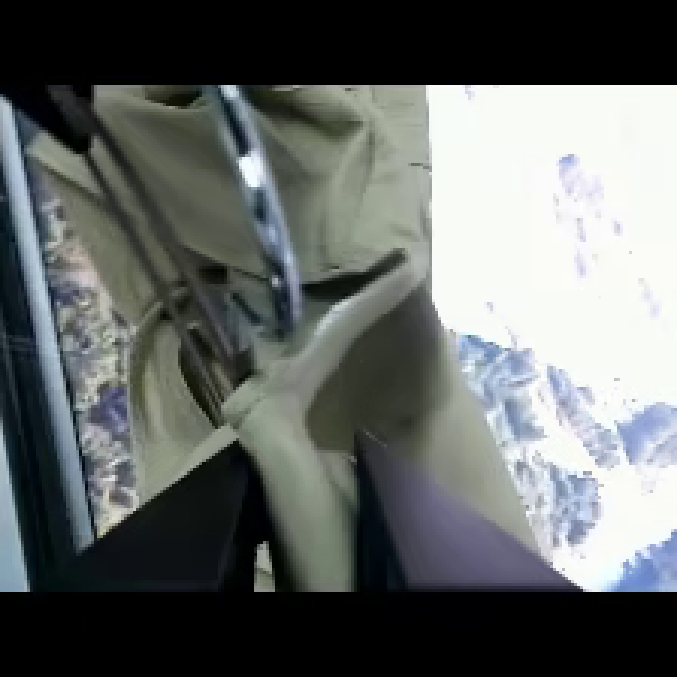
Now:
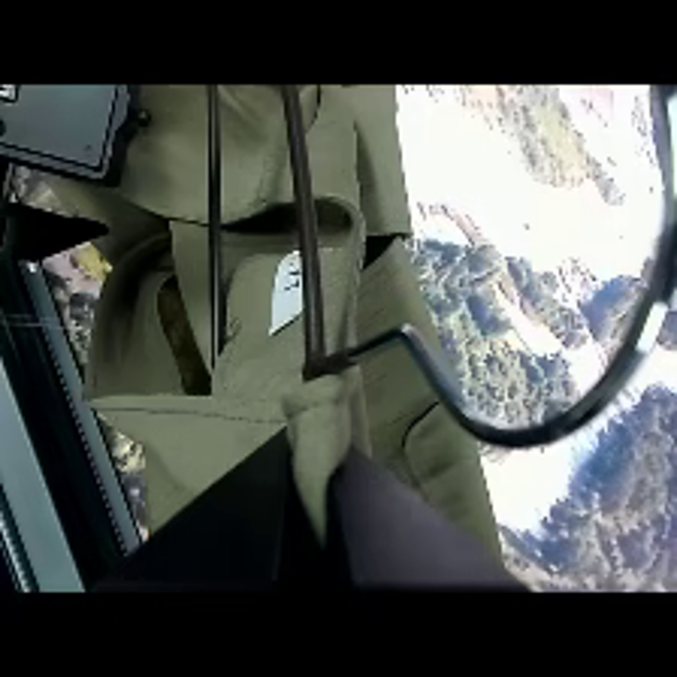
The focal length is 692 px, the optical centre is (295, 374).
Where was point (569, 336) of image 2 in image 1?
[603, 456]
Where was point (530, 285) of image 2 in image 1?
[568, 396]
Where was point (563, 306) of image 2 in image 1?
[600, 424]
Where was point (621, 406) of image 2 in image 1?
[647, 545]
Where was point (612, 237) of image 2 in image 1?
[660, 358]
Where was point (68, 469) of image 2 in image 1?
[43, 509]
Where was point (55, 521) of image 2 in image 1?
[20, 561]
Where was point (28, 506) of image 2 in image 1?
out of view
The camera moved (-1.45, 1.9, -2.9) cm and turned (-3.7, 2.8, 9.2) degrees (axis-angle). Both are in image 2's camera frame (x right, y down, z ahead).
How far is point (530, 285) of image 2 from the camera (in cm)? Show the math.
In image 1: (568, 396)
Lens distortion: small
Corrected for the turn = (568, 396) rotated by (3.7, -2.8, -9.2) degrees = (527, 311)
Disparity in y = 311 - 285 = 26 px
Pixels from centre = 311 - 374 = -63 px
Depth = (focal length × move down - pixels from centre × move ahead) / disparity = (692 × 1.9 - (-63) × (-2.9)) / 26 = (1314.8 - 182.7) / 26 = 1132.1 / 26 = 43.5 cm
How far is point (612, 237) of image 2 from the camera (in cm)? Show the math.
In image 1: (660, 358)
Lens distortion: small
Corrected for the turn = (660, 358) rotated by (3.7, -2.8, -9.2) degrees = (609, 260)
Disparity in y = 260 - 237 = 23 px
Pixels from centre = 260 - 374 = -114 px
Depth = (focal length × move down - pixels from centre × move ahead) / disparity = (692 × 1.9 - (-114) × (-2.9)) / 23 = (1314.8 - 330.6) / 23 = 984.2 / 23 = 42.8 cm
